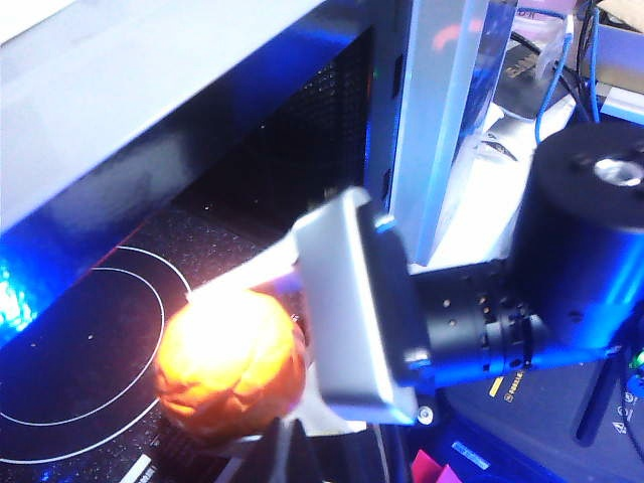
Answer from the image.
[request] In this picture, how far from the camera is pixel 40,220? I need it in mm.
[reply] 88 mm
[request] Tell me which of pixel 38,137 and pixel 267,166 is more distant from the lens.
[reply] pixel 267,166
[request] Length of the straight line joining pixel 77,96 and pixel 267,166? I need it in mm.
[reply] 196 mm
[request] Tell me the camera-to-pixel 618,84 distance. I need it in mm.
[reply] 576 mm
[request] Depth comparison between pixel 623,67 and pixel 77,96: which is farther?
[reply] pixel 623,67
